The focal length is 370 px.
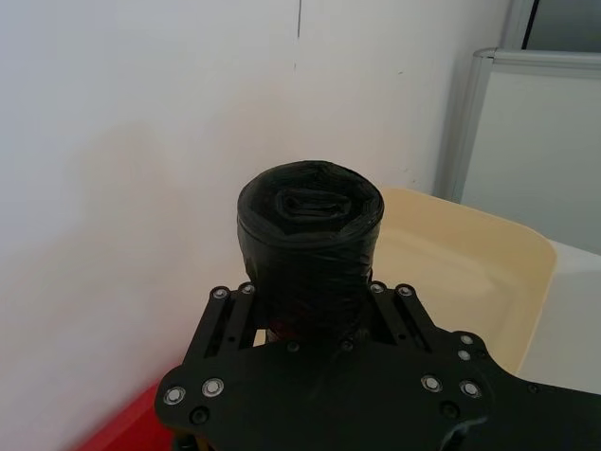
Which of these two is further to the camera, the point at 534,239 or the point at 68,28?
the point at 534,239

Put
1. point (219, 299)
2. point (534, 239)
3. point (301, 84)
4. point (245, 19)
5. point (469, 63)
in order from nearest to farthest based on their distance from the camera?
point (219, 299), point (245, 19), point (301, 84), point (534, 239), point (469, 63)

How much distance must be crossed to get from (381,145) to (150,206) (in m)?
0.41

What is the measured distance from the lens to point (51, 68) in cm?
20.5

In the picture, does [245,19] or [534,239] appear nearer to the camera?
[245,19]

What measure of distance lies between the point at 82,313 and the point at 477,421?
26.1cm

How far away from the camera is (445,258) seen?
0.55 m

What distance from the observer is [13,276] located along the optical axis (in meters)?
0.22

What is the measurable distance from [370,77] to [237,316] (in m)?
0.44

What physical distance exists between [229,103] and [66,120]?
0.451ft

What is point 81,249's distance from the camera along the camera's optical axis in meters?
0.25

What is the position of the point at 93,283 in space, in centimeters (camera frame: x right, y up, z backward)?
(-14.8, -4.2, -26.3)

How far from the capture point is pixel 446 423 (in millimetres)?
94

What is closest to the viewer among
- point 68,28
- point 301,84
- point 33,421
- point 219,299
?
point 219,299

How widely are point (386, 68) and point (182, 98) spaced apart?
1.127ft

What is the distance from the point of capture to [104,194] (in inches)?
9.95

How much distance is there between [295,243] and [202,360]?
0.05 meters

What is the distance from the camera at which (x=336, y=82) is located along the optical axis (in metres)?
0.44

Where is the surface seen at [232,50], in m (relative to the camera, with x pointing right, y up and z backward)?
(-0.056, 0.143, -0.304)

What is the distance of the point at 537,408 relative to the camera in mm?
103

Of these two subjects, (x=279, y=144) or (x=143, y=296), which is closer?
(x=143, y=296)

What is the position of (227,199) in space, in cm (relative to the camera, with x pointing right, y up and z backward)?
(-7.1, 2.5, -35.9)

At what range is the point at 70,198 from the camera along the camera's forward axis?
0.23m
